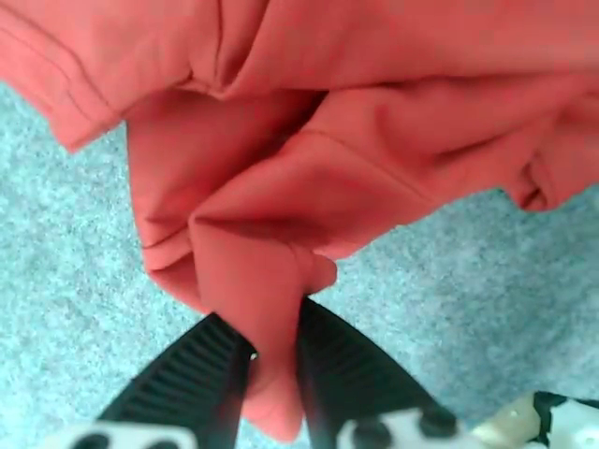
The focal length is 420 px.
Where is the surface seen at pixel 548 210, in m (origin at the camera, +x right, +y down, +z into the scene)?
(0.089, -0.005, 0.150)

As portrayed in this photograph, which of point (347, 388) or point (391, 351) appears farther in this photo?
point (391, 351)

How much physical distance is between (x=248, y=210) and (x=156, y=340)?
8.7 centimetres

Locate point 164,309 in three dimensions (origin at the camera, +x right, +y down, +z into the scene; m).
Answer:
(-0.053, 0.033, 0.166)

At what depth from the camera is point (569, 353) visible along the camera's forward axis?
0.172 meters

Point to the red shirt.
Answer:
[309,179]

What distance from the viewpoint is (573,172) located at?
0.127 metres

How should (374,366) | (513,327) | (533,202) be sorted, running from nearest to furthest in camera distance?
(374,366)
(533,202)
(513,327)

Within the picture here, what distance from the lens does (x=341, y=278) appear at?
16.0cm

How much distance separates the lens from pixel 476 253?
0.514 ft

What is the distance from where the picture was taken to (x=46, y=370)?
178 mm

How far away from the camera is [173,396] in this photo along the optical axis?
0.284ft

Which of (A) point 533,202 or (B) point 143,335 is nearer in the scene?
(A) point 533,202

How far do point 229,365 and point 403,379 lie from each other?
0.039 m

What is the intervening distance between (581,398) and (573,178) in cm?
10.9

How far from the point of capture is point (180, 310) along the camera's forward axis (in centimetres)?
16.6

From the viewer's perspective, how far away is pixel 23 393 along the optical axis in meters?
0.183

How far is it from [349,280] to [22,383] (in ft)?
0.482
